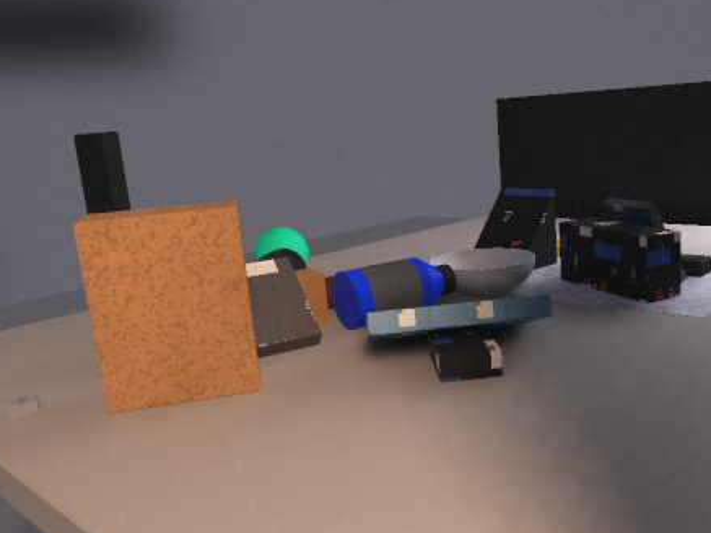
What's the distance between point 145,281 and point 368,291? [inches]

8.3

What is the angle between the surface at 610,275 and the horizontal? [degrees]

90

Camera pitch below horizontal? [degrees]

11

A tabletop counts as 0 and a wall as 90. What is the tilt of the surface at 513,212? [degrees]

51

